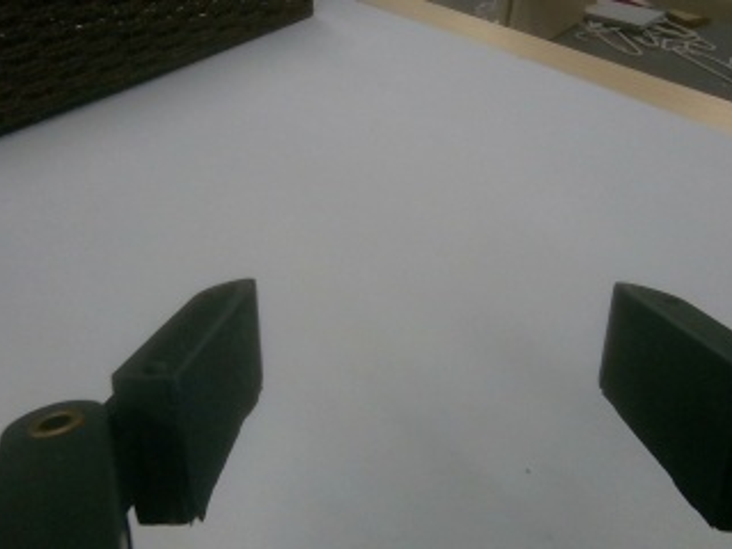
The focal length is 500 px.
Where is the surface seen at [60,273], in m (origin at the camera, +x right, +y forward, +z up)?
(-0.163, 0.272, 0.001)

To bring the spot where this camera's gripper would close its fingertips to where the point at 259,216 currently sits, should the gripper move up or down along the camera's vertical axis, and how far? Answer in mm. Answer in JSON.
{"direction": "up", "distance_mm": 41}

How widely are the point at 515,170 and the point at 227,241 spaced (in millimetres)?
189

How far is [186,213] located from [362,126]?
0.140m

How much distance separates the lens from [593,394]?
0.216 meters

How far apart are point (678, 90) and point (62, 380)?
51.2cm

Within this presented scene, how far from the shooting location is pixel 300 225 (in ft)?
0.964

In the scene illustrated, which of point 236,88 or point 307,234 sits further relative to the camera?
point 236,88

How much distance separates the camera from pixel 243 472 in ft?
0.651

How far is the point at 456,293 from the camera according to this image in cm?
25.6

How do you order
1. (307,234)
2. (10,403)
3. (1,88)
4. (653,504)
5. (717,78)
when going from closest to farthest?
(653,504)
(10,403)
(307,234)
(1,88)
(717,78)

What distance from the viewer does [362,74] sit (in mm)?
417

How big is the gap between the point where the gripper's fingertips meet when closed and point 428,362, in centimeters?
12.4

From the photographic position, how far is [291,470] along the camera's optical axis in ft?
0.652

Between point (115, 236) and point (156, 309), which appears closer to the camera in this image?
point (156, 309)

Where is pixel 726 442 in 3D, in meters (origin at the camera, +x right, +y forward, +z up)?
(0.051, 0.067, -0.024)

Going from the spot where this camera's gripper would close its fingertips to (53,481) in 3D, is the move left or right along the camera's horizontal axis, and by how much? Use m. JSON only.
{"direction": "left", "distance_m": 0.047}

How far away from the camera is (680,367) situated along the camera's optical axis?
76 mm

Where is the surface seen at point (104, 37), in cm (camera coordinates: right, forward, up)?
(-19.2, 37.2, 17.5)

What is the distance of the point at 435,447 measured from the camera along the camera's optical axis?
7.99 inches

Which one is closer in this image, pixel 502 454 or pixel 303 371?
pixel 502 454

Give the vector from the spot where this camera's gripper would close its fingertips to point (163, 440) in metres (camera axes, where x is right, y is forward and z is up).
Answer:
(-0.041, -0.043, -0.016)

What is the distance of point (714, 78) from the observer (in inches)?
68.59

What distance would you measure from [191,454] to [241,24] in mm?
460

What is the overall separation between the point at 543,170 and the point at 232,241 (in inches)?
8.01

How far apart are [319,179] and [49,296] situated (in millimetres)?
163

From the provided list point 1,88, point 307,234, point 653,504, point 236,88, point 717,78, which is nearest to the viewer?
point 653,504
